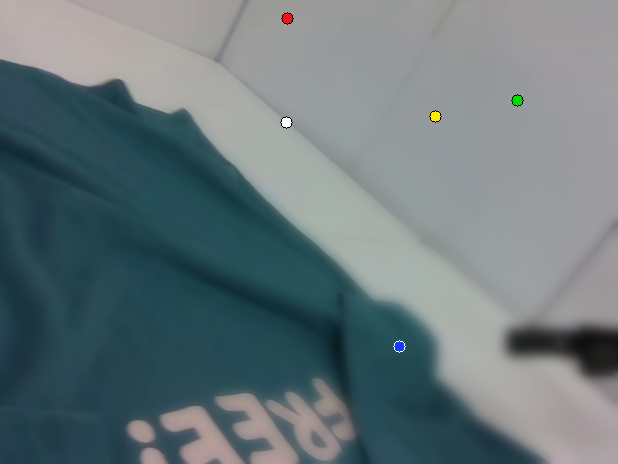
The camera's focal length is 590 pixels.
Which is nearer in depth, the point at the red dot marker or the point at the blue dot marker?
Looking at the point at the red dot marker and the point at the blue dot marker, what sits nearer the lens is the point at the blue dot marker.

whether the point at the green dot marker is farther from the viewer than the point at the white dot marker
No

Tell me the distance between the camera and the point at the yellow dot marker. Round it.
From the viewpoint of this photo, the point at the yellow dot marker is 91 cm away.

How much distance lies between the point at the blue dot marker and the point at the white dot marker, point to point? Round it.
The distance separating the point at the blue dot marker and the point at the white dot marker is roughly 67 cm.

